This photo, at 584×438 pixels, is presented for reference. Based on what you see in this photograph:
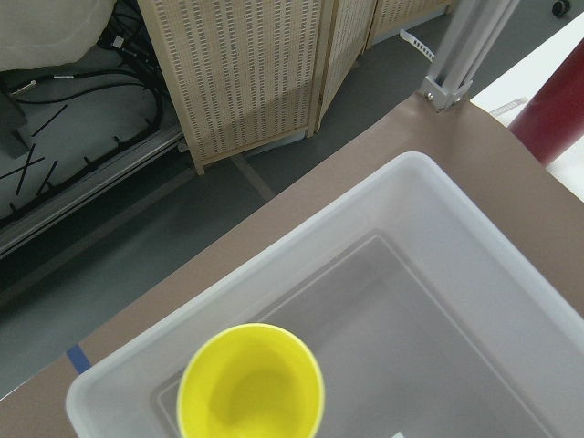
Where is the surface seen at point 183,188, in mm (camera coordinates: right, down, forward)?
(-334, -102, 1307)

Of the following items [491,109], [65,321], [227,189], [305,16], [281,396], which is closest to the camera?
[281,396]

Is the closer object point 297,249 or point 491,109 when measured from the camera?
point 297,249

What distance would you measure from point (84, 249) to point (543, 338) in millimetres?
1211

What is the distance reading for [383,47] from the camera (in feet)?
5.091

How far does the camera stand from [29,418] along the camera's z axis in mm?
293

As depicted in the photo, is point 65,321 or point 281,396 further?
point 65,321

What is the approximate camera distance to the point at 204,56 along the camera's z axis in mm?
910

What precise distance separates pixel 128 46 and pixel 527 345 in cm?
106.4

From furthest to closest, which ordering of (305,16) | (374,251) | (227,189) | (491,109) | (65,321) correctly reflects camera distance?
(227,189) → (65,321) → (305,16) → (491,109) → (374,251)

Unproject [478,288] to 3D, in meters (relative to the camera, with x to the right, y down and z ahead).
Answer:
(0.127, 0.046, 0.290)

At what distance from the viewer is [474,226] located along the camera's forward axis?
0.835 ft

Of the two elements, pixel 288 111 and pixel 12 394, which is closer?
pixel 12 394

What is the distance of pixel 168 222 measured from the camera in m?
1.261

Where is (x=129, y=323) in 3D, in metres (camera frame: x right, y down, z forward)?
(-0.122, 0.076, 0.317)

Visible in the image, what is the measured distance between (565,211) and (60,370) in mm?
423

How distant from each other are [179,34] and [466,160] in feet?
2.183

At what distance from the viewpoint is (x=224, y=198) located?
130.6cm

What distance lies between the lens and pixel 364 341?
0.318 m

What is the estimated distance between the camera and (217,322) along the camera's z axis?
27.8 cm

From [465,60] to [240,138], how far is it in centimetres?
96.1

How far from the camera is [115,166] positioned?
1.182 meters

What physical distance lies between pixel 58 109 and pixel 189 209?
0.481 metres
